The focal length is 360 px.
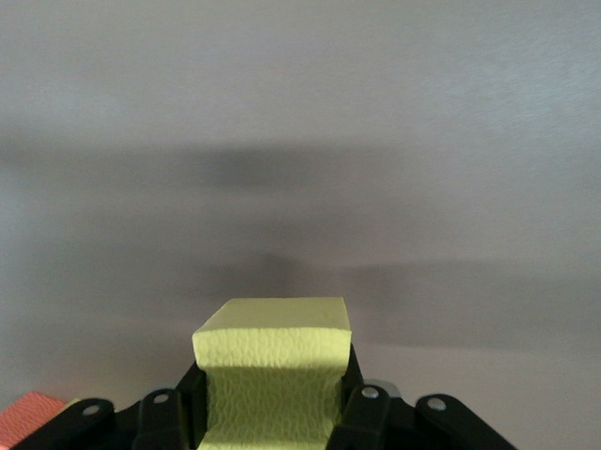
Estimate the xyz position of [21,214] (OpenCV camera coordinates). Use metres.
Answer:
(-0.258, -0.011, 0.330)

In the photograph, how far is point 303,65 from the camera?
23.6 cm

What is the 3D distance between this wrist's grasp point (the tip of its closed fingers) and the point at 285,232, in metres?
0.118

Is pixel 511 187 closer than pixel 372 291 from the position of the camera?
Yes

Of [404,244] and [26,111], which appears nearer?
[404,244]

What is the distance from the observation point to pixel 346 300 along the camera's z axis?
269 millimetres

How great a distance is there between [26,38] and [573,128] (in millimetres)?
390

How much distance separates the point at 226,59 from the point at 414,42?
123mm

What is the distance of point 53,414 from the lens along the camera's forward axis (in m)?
0.364

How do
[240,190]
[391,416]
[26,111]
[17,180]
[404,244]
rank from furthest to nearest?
[17,180] > [26,111] > [240,190] > [404,244] > [391,416]

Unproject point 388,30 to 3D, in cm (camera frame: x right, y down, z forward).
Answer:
(5.2, -11.9, 21.8)

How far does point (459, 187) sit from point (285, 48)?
0.144 meters

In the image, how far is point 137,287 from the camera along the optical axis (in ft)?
1.038

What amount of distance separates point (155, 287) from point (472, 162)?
264 mm

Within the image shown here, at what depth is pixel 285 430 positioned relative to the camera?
126 millimetres

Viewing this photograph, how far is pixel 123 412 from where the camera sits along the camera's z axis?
0.113 m

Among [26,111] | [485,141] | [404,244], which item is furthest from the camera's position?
[26,111]

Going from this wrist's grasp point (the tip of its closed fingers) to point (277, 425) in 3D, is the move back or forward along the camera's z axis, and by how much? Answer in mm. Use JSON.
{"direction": "back", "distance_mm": 38}

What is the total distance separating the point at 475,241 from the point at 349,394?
0.158 meters

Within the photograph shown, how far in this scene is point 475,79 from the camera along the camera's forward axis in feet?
0.699

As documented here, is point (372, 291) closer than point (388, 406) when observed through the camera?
No

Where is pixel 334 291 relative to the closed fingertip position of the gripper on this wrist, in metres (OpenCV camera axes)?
(0.035, -0.012, 0.106)

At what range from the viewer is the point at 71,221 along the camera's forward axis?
317 mm

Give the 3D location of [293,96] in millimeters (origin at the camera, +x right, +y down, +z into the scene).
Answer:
(-6, -87, 242)

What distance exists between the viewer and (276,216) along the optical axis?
26.6 cm

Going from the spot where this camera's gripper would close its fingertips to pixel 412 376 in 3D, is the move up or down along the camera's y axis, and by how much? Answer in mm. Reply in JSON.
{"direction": "down", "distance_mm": 53}

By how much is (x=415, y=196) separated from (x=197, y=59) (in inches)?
6.97
